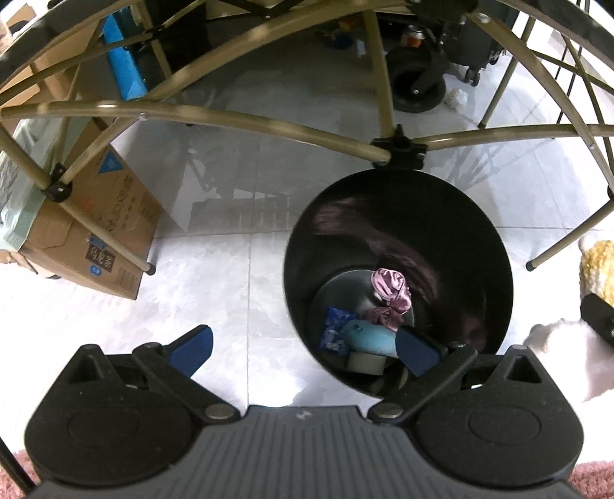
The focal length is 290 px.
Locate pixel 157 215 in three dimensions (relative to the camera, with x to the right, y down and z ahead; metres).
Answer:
(-0.327, -0.091, 0.571)

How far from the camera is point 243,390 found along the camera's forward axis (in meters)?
0.45

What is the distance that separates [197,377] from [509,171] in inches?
34.65

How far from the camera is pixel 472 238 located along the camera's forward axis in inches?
10.71

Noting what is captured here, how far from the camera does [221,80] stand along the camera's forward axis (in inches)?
29.94

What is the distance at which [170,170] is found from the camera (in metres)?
0.63

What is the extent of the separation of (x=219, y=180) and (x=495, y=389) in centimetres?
64.1

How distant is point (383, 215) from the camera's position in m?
0.34

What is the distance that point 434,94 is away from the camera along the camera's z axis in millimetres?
592

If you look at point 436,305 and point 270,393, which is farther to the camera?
point 270,393

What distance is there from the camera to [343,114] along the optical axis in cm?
67.3

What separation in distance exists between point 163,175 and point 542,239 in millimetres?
956

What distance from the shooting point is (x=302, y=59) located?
2.561 feet

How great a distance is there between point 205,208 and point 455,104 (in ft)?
2.43

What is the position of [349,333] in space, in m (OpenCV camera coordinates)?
(0.068, 0.118, 0.427)

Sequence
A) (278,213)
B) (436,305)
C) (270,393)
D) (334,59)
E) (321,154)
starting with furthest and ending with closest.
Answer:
(334,59), (321,154), (278,213), (270,393), (436,305)

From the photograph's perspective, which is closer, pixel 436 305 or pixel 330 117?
pixel 436 305

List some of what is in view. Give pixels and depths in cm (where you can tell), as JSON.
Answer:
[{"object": "plush toy", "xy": [599, 269]}, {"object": "black round bin", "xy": [399, 200], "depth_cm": 30.9}, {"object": "pink satin scrunchie", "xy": [390, 294], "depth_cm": 45.3}, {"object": "wheeled cart", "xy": [418, 86], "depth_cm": 58.1}, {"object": "tape roll", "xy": [367, 363]}, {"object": "cardboard box", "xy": [132, 220], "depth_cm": 48.0}]
